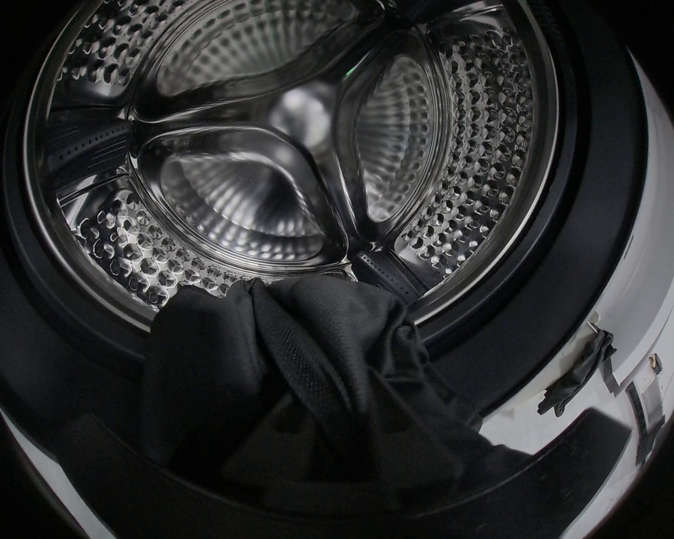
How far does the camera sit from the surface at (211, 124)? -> Approximately 6.3 inches
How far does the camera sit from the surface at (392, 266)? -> Approximately 11.1 inches
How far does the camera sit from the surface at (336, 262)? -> Approximately 13.6 inches
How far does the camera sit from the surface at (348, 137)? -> Approximately 8.5 inches
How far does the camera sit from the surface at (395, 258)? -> Approximately 12.1 inches
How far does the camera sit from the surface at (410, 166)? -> Approximately 11.2 inches
